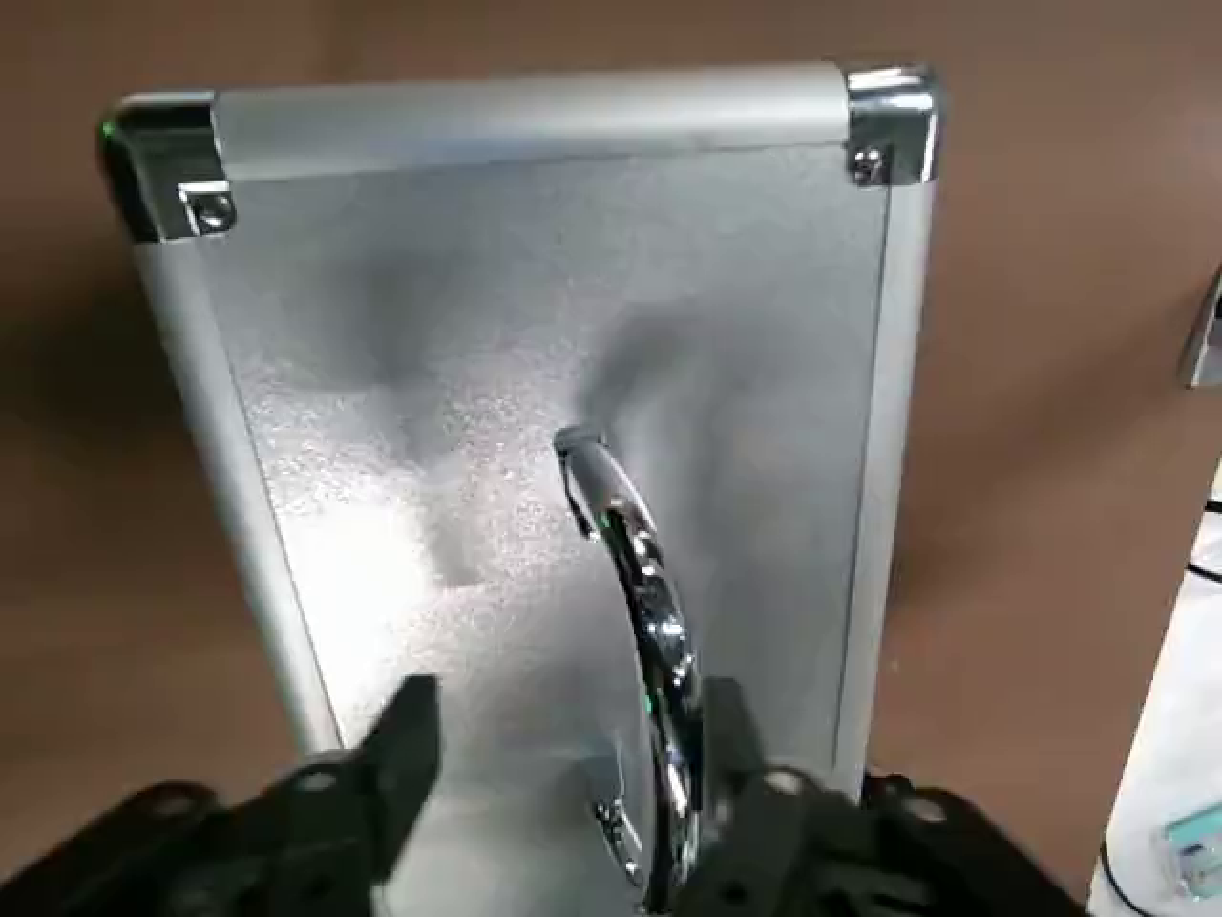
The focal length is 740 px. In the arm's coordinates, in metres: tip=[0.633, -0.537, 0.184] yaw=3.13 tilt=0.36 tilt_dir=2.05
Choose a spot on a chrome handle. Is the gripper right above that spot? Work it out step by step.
Chrome handle: at (604, 501)
Going straight down, the gripper lands at: (564, 641)
Offset right in the image ≈ 0.007 m
Offset up in the image ≈ 0.048 m
Image right, in the arm's axes = (cos(yaw), sin(yaw)) = (cos(3.13), sin(3.13)) = (-1.000, 0.012)
Image up, in the arm's axes = (-sin(yaw), cos(yaw)) = (-0.012, -1.000)
Move = offset right * image right + offset up * image up = 0.007 * (-1.000, 0.012) + 0.048 * (-0.012, -1.000) = (-0.008, -0.048) m
New position = tip + move = (0.633, -0.537) + (-0.008, -0.048) = (0.625, -0.585) m
Length of the move = sqrt((-0.008)^2 + (-0.048)^2) = 0.049 m
Lined up (within 0.02 m)? 0.049 >= 0.02, so no
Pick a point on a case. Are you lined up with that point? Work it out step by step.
Case: at (405, 281)
Going straight down, the gripper lands at: (564, 641)
Offset right in the image ≈ -0.026 m
Offset up in the image ≈ 0.086 m
Image right, in the arm's axes = (cos(yaw), sin(yaw)) = (cos(3.13), sin(3.13)) = (-1.000, 0.012)
Image up, in the arm's axes = (-sin(yaw), cos(yaw)) = (-0.012, -1.000)
Move = offset right * image right + offset up * image up = -0.026 * (-1.000, 0.012) + 0.086 * (-0.012, -1.000) = (0.025, -0.086) m
New position = tip + move = (0.633, -0.537) + (0.025, -0.086) = (0.658, -0.623) m
Length of the move = sqrt(0.025^2 + (-0.086)^2) = 0.090 m
Lined up (within 0.02 m)? 0.090 >= 0.02, so no
